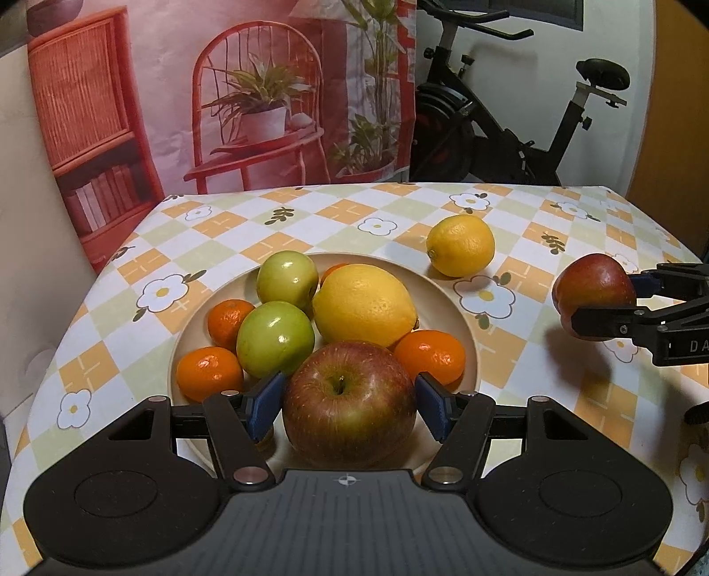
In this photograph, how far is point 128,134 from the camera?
0.490 metres

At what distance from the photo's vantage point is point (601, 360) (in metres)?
0.203

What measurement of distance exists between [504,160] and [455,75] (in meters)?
0.398

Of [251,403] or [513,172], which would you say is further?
[513,172]

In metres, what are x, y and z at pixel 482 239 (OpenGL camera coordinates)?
(0.110, 0.049, -0.254)

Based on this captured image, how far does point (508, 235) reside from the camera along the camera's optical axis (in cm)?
34.3

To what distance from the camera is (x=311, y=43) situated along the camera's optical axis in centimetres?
69.8

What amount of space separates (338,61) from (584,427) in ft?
3.418

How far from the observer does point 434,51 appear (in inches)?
40.65

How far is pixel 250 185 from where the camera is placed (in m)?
0.800

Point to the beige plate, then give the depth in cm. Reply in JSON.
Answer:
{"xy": [434, 307], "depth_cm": 23.2}

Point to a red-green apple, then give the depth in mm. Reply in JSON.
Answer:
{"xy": [349, 406], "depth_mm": 121}

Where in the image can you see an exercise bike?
[510, 129]

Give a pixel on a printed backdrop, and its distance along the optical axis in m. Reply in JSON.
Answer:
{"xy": [248, 89], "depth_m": 0.653}

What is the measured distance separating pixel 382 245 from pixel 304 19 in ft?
2.513

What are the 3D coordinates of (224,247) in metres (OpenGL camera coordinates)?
(-0.131, 0.054, -0.333)

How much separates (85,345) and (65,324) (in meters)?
0.827

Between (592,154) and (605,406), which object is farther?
(592,154)

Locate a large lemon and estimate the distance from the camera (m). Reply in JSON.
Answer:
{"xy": [364, 305], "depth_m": 0.183}

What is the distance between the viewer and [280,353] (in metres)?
0.177

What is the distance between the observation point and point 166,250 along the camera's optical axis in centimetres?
33.7
